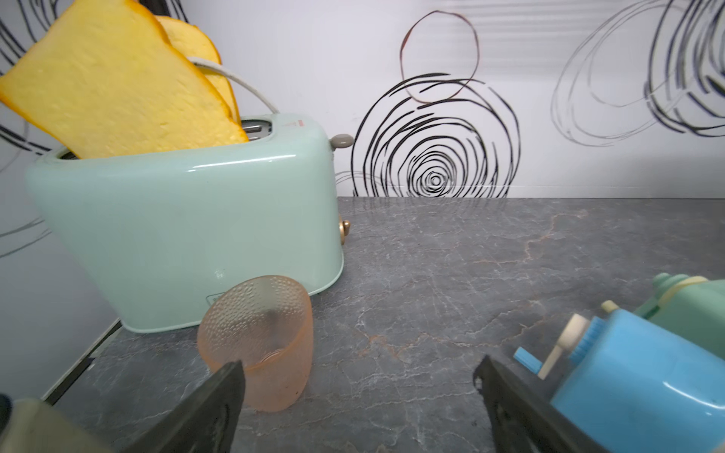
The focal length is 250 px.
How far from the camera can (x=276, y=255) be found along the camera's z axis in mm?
232

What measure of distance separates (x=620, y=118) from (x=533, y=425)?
1.909ft

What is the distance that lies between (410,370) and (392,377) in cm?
1.7

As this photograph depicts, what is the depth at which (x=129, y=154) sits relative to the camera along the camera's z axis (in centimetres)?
19.4

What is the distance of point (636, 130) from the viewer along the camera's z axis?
43.6 cm

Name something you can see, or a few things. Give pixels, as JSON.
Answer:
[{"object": "orange cup", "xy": [258, 337]}]

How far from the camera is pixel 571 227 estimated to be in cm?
38.6

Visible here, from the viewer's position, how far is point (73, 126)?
0.18 meters

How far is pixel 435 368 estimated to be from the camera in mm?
223

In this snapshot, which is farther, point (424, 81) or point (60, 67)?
point (424, 81)

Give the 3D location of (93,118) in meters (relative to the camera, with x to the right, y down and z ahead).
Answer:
(-0.192, -0.075, 0.182)

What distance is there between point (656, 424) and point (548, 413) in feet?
0.46

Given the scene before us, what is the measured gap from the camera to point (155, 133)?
0.635 ft

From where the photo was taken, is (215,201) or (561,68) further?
(561,68)

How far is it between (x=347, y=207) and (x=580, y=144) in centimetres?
43.0

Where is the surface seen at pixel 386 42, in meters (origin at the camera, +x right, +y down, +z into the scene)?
(0.041, -0.269, 0.389)

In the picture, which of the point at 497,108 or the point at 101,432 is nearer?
the point at 101,432

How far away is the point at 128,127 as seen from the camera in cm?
18.8
